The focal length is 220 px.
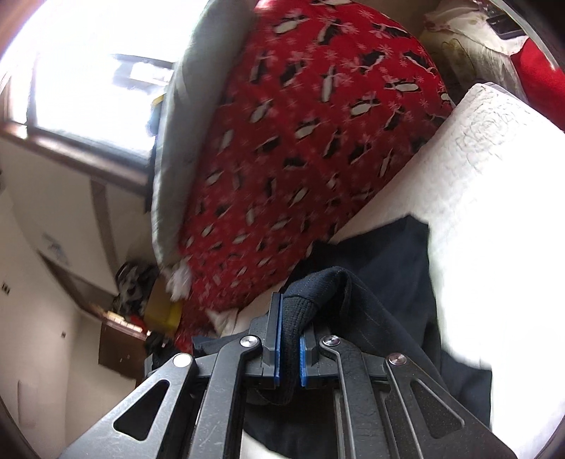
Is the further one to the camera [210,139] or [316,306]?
[210,139]

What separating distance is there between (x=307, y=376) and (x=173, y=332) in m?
1.165

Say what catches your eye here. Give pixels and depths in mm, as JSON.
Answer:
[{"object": "grey pillow", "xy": [198, 117], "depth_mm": 287}]

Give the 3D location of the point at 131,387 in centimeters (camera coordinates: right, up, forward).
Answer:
(-233.3, -222.9, 209.6)

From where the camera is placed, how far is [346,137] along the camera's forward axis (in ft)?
0.997

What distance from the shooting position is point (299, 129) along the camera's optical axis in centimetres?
30.6

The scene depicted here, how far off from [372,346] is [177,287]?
79.1cm

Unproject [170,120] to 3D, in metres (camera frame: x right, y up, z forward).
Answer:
(-0.185, 0.193, 0.275)

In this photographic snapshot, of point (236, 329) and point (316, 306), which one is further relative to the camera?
point (236, 329)

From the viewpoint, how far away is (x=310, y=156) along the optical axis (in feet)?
1.103

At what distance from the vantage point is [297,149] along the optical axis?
33.0 cm

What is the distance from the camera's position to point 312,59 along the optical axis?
0.737 feet

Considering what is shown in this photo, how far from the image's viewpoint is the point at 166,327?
945 mm

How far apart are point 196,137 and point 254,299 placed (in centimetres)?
50.5

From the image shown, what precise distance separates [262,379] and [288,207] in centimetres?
36.3

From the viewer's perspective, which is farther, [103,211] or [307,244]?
[103,211]

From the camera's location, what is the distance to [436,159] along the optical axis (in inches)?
9.41

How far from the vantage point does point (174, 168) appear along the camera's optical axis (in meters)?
0.346
